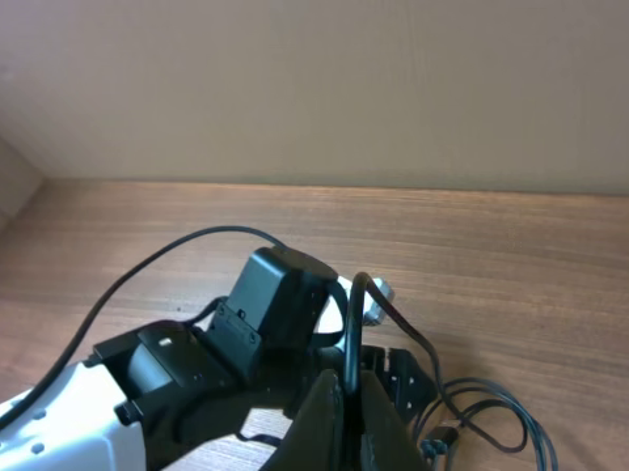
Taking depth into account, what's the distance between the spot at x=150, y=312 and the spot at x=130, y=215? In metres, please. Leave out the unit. 0.23
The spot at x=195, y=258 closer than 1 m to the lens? Yes.
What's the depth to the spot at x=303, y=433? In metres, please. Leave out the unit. 0.06
